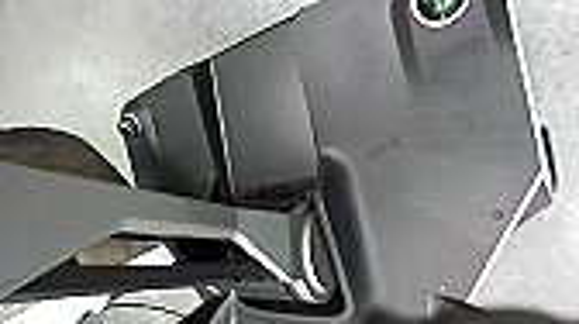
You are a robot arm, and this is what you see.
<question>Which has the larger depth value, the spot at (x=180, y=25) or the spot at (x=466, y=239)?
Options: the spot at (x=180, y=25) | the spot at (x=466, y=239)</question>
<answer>the spot at (x=180, y=25)</answer>
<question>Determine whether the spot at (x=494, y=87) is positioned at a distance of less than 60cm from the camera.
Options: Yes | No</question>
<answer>Yes</answer>
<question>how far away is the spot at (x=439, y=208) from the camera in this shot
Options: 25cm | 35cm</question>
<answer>35cm</answer>
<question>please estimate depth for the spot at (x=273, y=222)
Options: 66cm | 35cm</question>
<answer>35cm</answer>
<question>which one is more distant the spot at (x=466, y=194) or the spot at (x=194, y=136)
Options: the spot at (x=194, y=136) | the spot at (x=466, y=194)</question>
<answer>the spot at (x=194, y=136)</answer>
